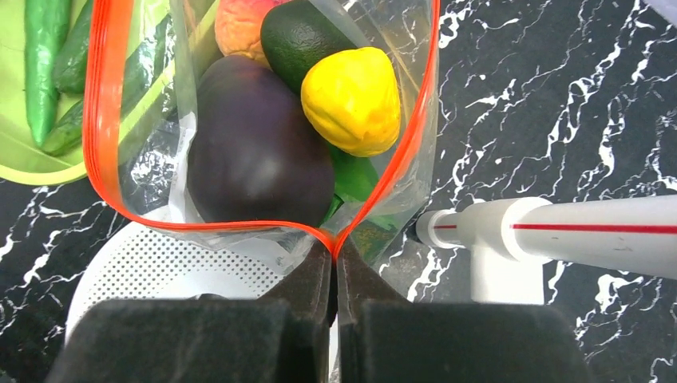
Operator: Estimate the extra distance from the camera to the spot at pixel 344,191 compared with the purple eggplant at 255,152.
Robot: 4.4 cm
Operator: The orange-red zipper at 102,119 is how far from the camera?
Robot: 12.3 cm
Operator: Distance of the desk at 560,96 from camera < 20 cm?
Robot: no
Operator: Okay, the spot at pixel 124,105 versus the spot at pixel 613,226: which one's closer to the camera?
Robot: the spot at pixel 613,226
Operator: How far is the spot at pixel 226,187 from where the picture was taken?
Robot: 14.0 cm
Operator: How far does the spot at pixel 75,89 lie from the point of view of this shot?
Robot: 30.9 cm
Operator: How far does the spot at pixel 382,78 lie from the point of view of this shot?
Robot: 14.0 cm
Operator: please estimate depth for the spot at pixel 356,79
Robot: 13.5 cm
